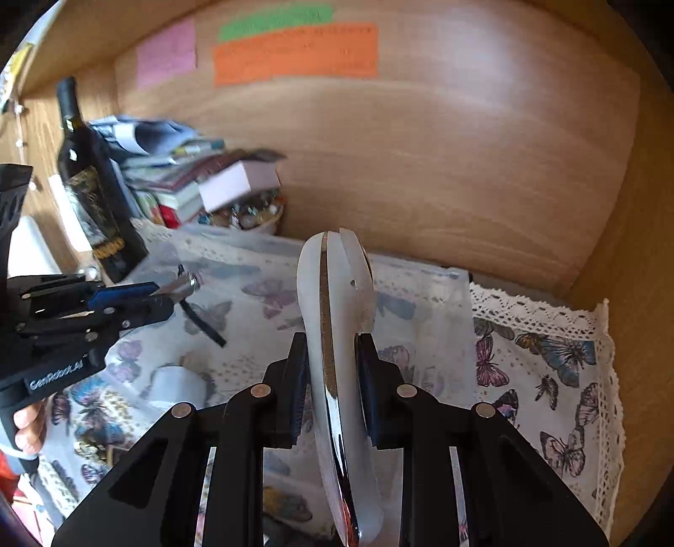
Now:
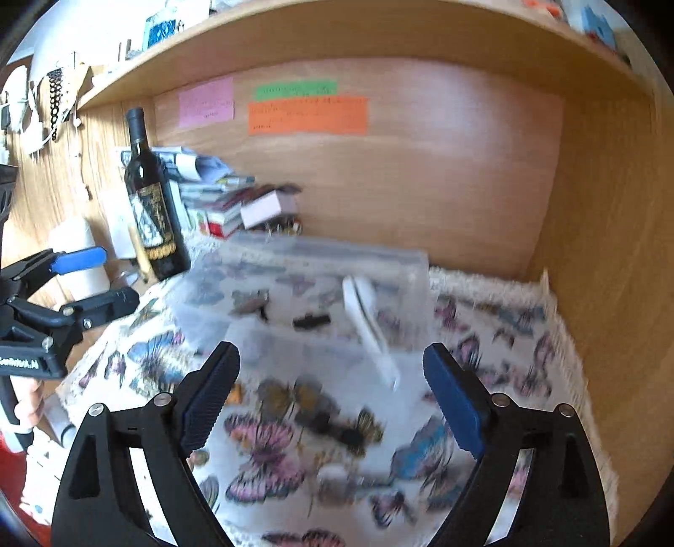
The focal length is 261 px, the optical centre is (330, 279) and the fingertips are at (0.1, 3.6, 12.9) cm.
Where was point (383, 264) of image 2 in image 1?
[395, 272]
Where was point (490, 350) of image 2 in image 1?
[529, 412]
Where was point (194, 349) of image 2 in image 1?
[136, 394]
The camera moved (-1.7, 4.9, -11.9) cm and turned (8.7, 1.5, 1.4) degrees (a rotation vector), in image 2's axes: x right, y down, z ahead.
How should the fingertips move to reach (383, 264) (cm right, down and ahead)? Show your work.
Match in image 1: (395, 272)
Lens distortion: small
Without the rotation = (395, 272) rotated by (-8.7, -1.5, -1.4) degrees = (389, 310)
Parallax in y = 310 - 264 = 46 px
Pixels from centre = 310 - 279 = 31 px
Depth = (focal length * move down - pixels from centre * move ahead) / parallax = (261 * 4.9 - 31 * (-11.9)) / 46 = (1278.9 - (-368.9)) / 46 = 1647.8 / 46 = 35.8 cm
Right of the camera = (x - centre x) * depth / focal length = (383 - 330) * 35.8 / 261 = 7.3 cm
Down from the camera = (y - centre y) * depth / focal length = (264 - 279) * 35.8 / 261 = -2.1 cm
Offset = (right, down, depth) - fingertips = (7.3, -2.1, 35.8) - (0.1, 3.6, 12.9) = (7.2, -5.7, 22.9) cm
Between the fingers? no
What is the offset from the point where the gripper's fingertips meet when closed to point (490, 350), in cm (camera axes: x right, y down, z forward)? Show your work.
Match in image 1: (529, 412)
Lens distortion: too large to triangulate
Depth by eye ≈ 25.4 cm
Right of the camera ≈ 18.7 cm
Down from the camera ≈ 8.3 cm
Offset = (right, down, depth) - fingertips = (18.7, 8.3, 25.4) - (0.1, 3.6, 12.9) = (18.6, 4.7, 12.5) cm
Between the fingers? no
